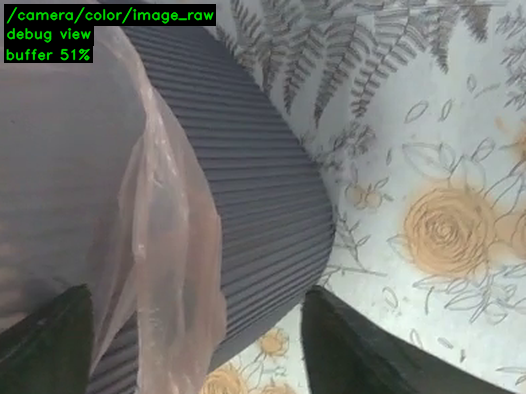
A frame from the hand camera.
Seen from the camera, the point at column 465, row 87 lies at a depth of 10.6 inches.
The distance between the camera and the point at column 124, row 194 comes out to 6.2 inches.
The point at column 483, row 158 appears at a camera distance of 10.6 inches.
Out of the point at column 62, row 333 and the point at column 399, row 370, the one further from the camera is the point at column 62, row 333.
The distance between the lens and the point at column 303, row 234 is 10.9 inches.
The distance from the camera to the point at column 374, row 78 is 11.4 inches.
